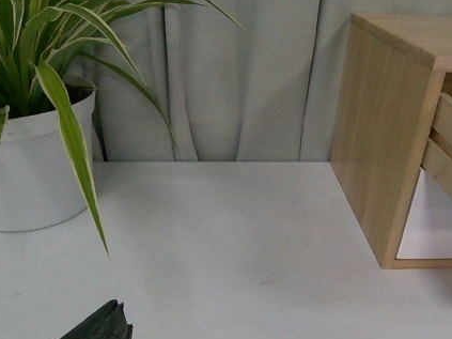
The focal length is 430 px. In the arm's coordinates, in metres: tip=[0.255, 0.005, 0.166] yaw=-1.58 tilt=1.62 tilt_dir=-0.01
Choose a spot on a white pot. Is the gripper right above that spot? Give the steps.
White pot: at (13, 174)
Going straight down, the gripper lands: below the image
Gap right in the image ≈ -0.250 m
Gap up in the image ≈ 0.317 m
Image right, in the arm's axes = (cos(yaw), sin(yaw)) = (cos(-1.58), sin(-1.58)) = (-0.009, -1.000)
Image up, in the arm's axes = (-sin(yaw), cos(yaw)) = (1.000, -0.009)
Move = gap right × image right + gap up × image up = -0.250 × (-0.009, -1.000) + 0.317 × (1.000, -0.009) = (0.319, 0.247) m
Target = tip + move = (0.255, 0.005) + (0.319, 0.247) = (0.574, 0.252) m
Length of the move = √(0.319² + 0.247²) = 0.403 m
Lined up (within 0.02 m)? 0.403 ≥ 0.02, so no
